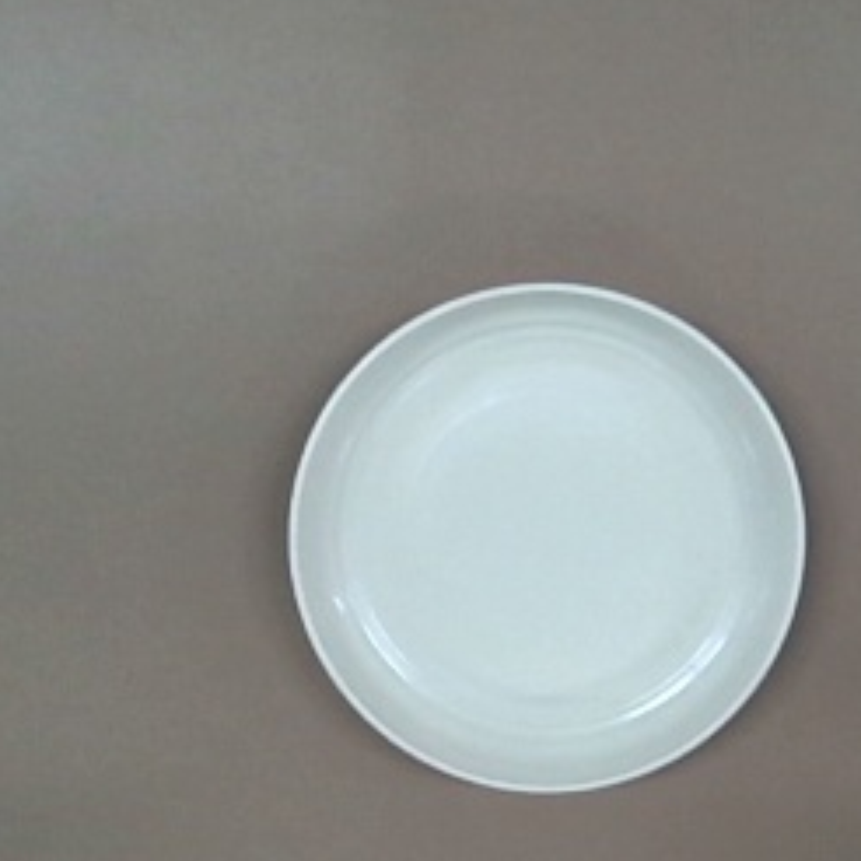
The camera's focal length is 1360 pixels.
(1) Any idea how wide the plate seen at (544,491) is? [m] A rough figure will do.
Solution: Roughly 0.20 m.
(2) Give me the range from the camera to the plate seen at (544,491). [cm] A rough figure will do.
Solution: About 54 cm from the camera.
